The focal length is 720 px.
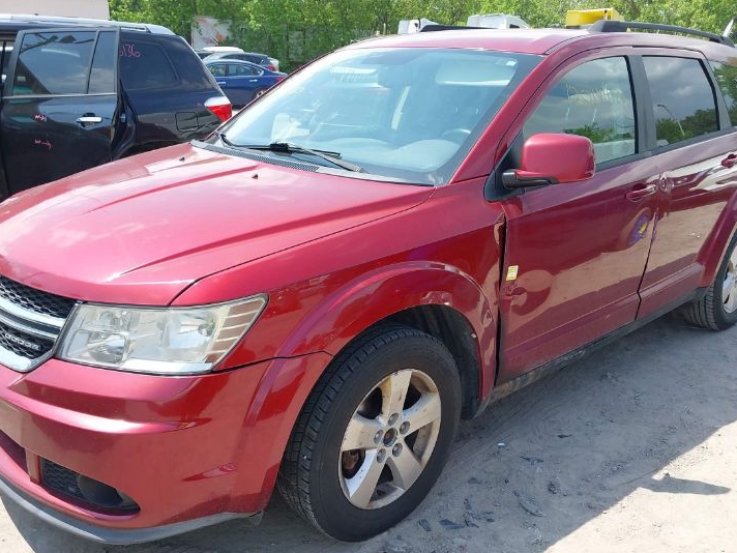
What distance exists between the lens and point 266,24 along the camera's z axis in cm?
3923

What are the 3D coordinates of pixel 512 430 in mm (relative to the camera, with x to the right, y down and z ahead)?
(713, 758, 3543)

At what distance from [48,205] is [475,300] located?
1664 millimetres

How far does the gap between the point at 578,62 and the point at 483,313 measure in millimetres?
1298

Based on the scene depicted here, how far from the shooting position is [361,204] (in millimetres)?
2520

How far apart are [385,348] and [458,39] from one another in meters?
1.80

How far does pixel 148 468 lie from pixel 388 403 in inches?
33.9

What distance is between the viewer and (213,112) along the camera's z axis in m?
6.43

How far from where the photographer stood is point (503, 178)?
2808mm

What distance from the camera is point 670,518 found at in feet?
9.52

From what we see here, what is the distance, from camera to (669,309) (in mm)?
4156

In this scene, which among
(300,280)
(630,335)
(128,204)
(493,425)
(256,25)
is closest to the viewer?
(300,280)

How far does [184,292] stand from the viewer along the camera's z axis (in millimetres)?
2034

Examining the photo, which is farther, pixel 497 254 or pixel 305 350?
pixel 497 254

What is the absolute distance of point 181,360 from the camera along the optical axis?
2048mm

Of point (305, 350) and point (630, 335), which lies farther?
point (630, 335)

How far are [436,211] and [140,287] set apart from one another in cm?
110

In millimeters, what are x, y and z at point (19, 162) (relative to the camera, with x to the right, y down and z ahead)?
(-2697, -884, 5515)

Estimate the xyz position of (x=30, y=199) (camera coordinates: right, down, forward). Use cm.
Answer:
(-136, -31, 288)

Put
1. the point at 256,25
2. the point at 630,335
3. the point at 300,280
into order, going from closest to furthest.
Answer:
the point at 300,280 < the point at 630,335 < the point at 256,25

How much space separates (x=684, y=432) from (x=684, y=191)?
127 centimetres

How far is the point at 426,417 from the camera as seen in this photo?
2.70 m

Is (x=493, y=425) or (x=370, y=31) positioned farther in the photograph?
(x=370, y=31)
